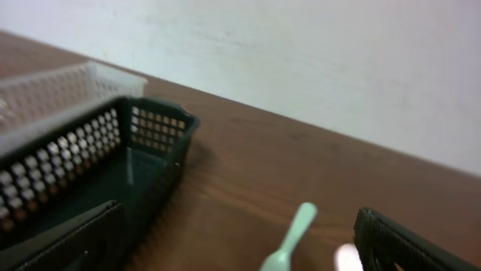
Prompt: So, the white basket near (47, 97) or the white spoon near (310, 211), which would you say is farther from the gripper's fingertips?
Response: white basket

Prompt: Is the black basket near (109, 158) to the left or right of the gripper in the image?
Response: left

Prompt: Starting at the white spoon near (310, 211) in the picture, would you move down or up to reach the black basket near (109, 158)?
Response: up

